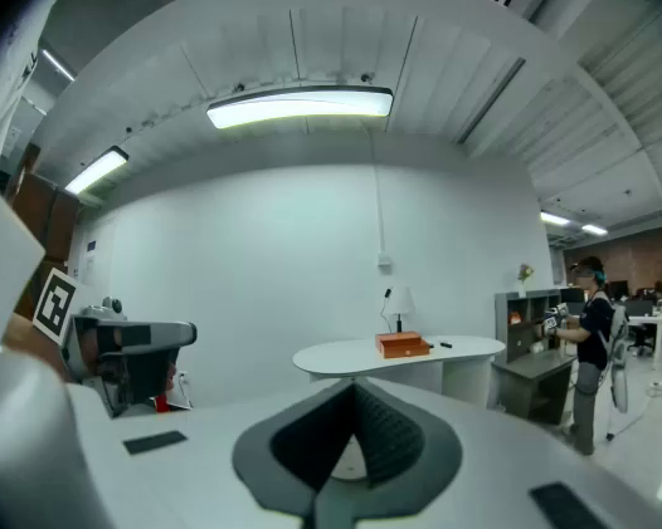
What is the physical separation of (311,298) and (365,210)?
792 mm

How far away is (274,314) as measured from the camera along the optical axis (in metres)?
1.355

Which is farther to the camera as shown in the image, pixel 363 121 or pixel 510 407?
pixel 363 121

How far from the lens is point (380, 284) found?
1.352 m

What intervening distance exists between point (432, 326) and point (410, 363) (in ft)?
2.162

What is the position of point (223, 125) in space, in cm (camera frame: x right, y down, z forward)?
(-75.3, -95.5, 109.5)

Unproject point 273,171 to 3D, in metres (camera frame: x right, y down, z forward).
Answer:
(-0.502, -0.801, 1.567)

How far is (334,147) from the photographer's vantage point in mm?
1582

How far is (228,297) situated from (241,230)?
20.89 inches

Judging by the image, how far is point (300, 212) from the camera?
148.2 cm

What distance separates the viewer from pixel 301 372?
4.166ft

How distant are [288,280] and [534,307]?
2137 millimetres

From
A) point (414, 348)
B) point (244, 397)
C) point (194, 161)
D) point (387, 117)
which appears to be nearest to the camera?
point (414, 348)

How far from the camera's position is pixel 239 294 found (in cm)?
139.7

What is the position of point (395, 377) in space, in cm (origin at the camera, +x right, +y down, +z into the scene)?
(44.1, 79.6, 114.7)

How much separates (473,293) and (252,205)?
6.448ft

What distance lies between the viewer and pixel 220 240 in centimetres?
148.4

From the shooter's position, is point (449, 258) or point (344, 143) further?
point (344, 143)

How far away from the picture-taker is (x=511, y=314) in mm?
1135

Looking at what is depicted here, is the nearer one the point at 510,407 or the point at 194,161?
the point at 510,407

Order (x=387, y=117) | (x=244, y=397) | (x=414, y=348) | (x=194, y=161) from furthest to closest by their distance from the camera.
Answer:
(x=194, y=161) → (x=387, y=117) → (x=244, y=397) → (x=414, y=348)

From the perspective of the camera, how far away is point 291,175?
5.083 ft

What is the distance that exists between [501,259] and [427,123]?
1438 millimetres
